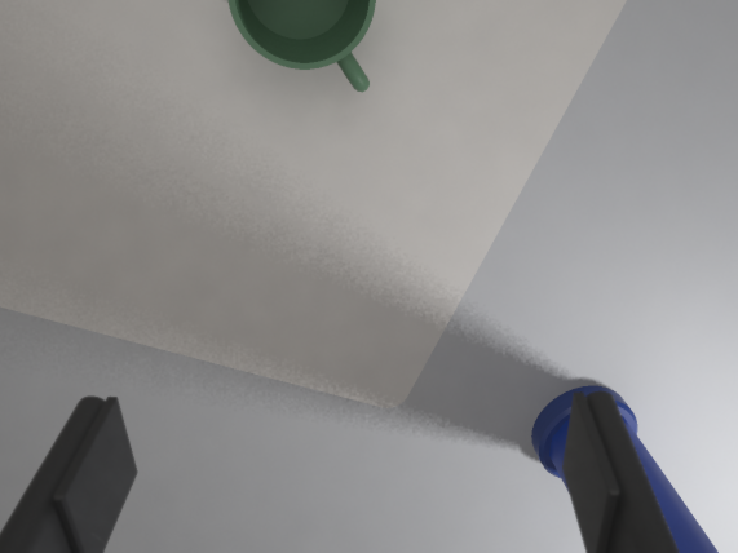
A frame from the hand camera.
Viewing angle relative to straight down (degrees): 29°
